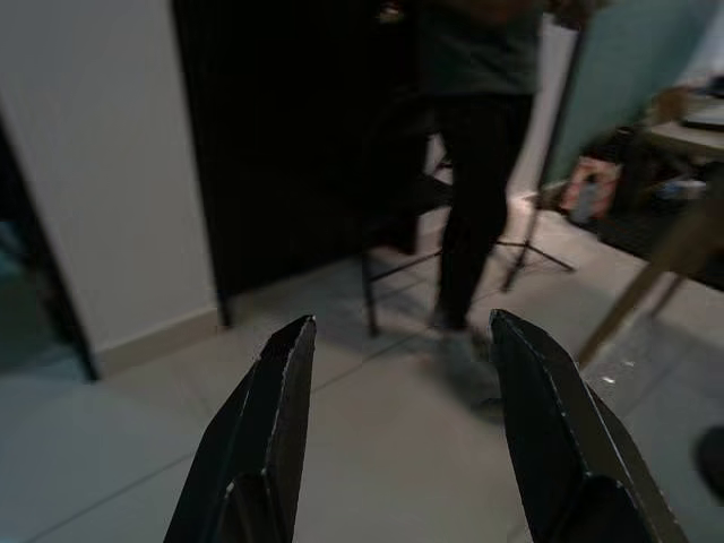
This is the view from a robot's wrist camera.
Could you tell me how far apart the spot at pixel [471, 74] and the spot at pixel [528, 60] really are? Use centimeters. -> Approx. 13 cm
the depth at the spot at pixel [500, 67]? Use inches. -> Approx. 37 in
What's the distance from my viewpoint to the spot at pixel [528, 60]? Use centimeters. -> Approx. 98 cm
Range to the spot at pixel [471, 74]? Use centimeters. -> Approx. 95 cm
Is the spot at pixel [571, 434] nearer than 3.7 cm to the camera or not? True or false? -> False
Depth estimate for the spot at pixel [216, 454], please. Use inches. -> Approx. 3 in
